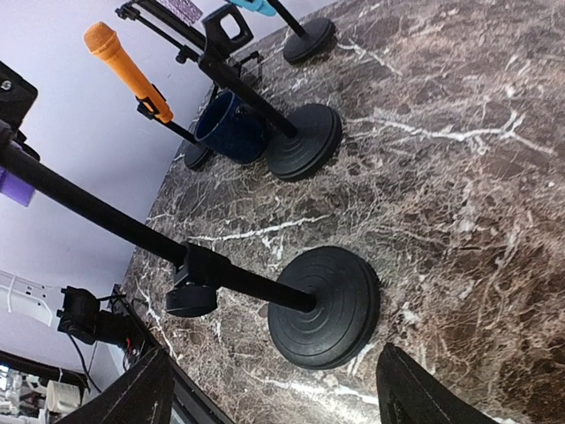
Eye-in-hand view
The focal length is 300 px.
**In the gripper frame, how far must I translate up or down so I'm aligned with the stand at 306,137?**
0.018 metres up.

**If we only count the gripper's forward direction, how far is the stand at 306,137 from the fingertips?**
0.286 metres.

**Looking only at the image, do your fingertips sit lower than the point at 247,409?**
No.

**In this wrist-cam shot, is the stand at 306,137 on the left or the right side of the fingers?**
Right.

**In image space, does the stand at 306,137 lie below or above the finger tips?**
Above.

